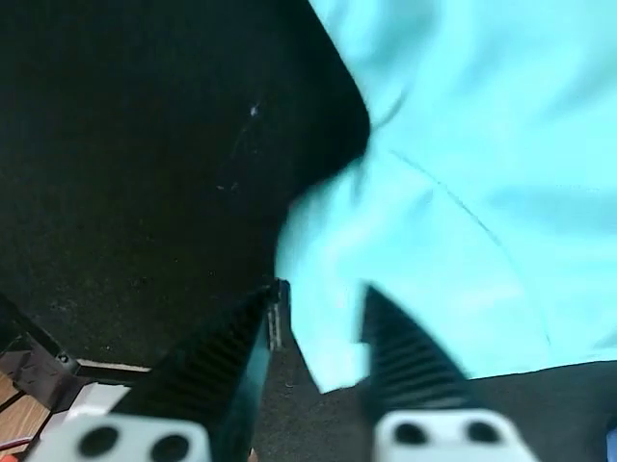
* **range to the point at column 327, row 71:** 6.0 in
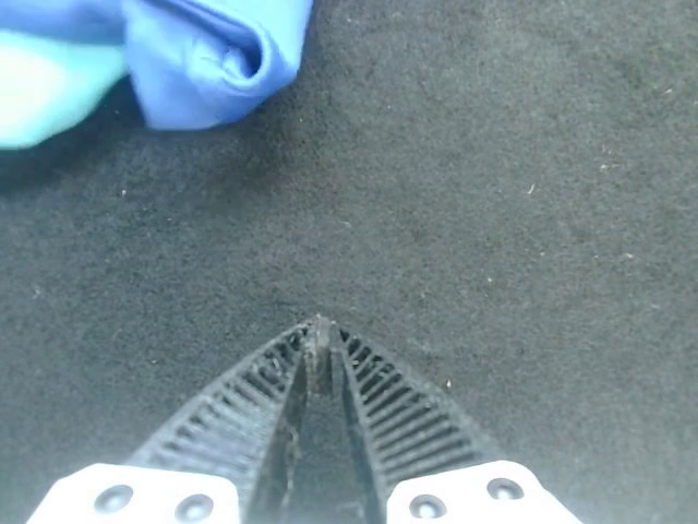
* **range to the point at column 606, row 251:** 5.3 in
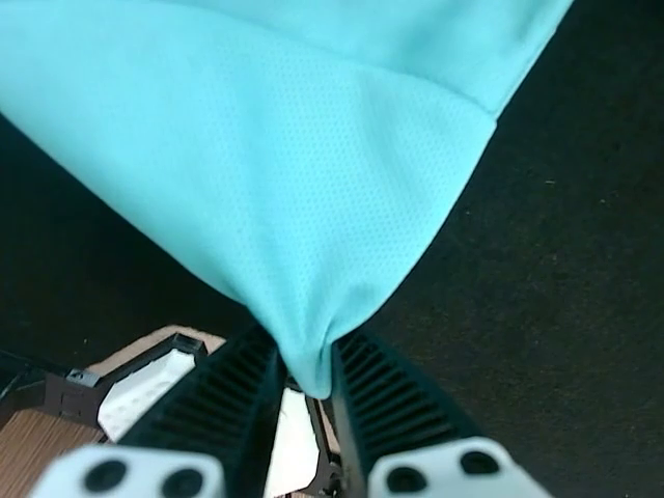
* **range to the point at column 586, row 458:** 9.1 in
